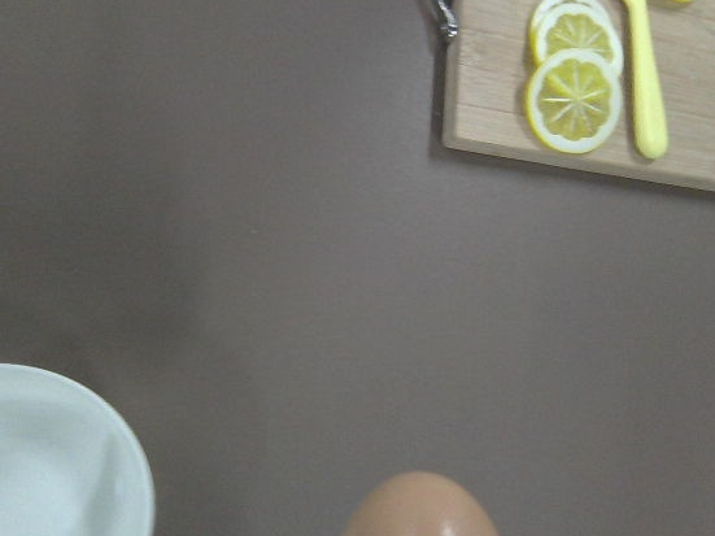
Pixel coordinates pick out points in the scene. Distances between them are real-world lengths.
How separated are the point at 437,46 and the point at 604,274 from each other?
0.531ft

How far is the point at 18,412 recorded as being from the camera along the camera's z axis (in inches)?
10.49

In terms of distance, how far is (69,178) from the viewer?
28.6cm

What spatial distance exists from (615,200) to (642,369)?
0.329 feet

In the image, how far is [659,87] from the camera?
1.116 feet

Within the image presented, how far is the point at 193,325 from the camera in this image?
0.959ft

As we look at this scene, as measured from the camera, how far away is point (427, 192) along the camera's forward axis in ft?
1.072

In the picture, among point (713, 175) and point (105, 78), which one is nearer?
point (105, 78)

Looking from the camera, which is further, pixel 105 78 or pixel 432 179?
pixel 432 179

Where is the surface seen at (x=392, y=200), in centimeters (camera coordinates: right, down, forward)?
(1.9, -3.6, 32.2)

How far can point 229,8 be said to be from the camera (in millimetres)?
311

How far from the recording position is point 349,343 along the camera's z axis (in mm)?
309

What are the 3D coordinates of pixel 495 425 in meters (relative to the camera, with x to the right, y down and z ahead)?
(0.074, 0.085, 0.324)

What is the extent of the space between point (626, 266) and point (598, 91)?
4.03 inches

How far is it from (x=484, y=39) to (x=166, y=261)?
209 mm

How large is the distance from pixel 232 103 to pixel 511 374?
8.10 inches

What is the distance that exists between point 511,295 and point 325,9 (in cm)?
18.5

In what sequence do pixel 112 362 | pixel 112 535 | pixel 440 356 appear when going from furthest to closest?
pixel 440 356 → pixel 112 362 → pixel 112 535

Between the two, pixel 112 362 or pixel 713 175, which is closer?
pixel 112 362

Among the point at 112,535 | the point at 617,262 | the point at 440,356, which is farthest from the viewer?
the point at 617,262

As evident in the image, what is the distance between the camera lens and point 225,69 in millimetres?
308

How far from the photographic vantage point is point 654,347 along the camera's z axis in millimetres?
351

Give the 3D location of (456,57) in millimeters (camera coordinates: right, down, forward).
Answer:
(55, -118, 336)
